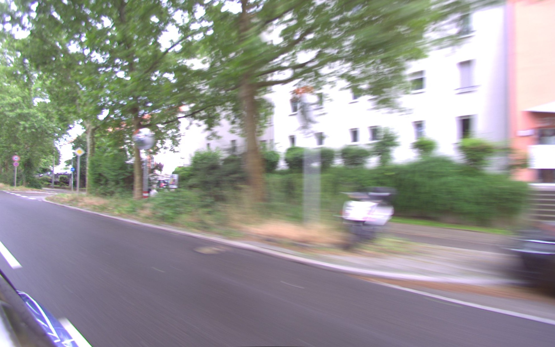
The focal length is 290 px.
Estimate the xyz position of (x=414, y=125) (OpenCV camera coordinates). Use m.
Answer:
(7.81, -2.55, 15.95)

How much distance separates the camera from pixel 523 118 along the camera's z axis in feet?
37.2

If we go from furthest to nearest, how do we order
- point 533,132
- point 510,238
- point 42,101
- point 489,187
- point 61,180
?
point 61,180 > point 42,101 > point 533,132 > point 489,187 > point 510,238

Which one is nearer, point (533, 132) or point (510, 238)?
point (510, 238)

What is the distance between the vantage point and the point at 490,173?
1008 cm

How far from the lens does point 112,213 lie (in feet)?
38.2

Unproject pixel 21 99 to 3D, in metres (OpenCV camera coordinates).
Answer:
(-24.48, -6.92, 28.01)

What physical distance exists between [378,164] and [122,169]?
12.6 meters

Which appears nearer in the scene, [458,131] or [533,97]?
[533,97]

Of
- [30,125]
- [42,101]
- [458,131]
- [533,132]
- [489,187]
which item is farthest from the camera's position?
[42,101]

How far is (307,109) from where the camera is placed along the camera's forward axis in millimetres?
5571

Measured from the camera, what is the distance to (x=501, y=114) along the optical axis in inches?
521

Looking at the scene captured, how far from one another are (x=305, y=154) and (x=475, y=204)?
798 cm

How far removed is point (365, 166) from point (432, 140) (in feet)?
10.2

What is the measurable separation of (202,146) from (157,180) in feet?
38.8

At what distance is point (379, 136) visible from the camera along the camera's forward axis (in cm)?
1693

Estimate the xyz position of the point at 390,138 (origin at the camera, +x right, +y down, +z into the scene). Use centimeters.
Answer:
(555, -157, 1360)

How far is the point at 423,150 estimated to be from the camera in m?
12.8

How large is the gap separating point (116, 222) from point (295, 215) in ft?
21.0

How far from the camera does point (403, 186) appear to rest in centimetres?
1144

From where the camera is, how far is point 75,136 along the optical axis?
39.6 m

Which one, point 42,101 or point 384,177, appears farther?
point 42,101

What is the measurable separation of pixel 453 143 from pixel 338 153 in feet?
18.9
